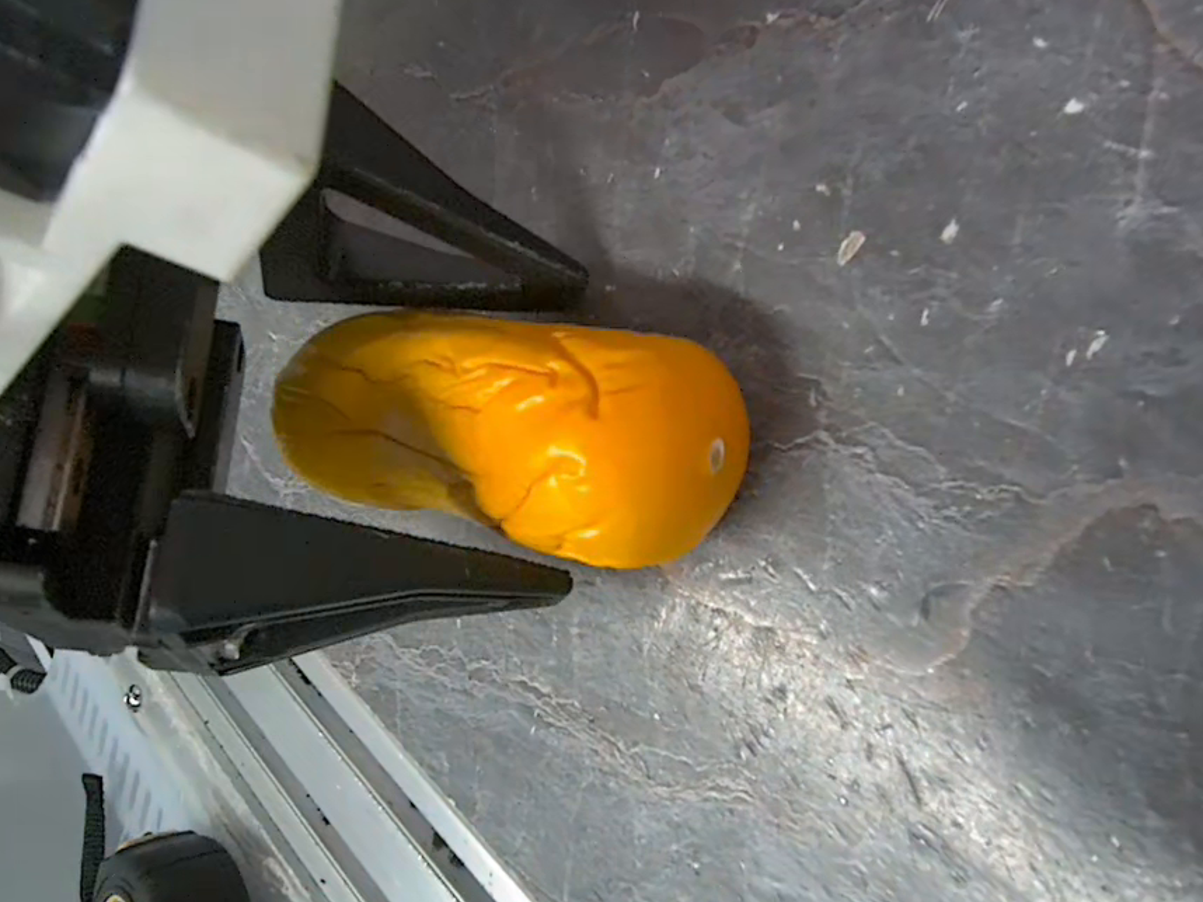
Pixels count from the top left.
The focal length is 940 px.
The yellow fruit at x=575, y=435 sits 0.172 m from the camera.
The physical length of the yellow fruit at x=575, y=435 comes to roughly 0.101 m.
